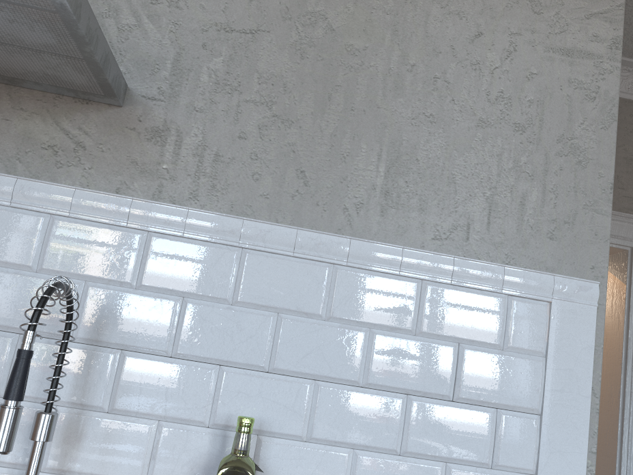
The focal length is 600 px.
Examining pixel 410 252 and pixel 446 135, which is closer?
pixel 410 252

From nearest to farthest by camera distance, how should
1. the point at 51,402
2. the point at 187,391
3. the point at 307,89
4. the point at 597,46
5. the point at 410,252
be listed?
the point at 51,402
the point at 187,391
the point at 410,252
the point at 307,89
the point at 597,46

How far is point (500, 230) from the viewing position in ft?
4.41

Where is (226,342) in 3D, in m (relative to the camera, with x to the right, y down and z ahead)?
(-0.18, 0.21, 1.20)

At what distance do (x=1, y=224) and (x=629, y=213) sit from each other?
11.1ft

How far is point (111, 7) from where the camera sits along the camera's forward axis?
136 cm

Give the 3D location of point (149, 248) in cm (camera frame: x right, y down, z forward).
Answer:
(-33, 2, 122)

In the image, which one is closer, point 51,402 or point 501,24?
point 51,402

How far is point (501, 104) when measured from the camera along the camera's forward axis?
141cm

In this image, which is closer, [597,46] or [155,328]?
[155,328]

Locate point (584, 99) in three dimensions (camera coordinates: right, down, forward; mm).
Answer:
(643, -330, 1431)

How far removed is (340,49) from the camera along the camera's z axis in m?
1.39

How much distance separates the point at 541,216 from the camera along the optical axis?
136 cm

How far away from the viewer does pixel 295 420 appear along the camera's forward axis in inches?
46.5

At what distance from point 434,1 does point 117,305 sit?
1.00 metres

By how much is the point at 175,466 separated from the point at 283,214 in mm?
542

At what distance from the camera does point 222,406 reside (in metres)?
1.17

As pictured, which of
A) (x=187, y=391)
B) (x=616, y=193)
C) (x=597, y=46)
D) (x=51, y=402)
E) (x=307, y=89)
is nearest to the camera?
(x=51, y=402)

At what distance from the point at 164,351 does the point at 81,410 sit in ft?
0.60

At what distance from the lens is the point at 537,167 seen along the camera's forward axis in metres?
1.38

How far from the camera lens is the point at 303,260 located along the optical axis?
4.10 feet

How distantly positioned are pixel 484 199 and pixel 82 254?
2.82 feet

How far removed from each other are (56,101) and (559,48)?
116 centimetres
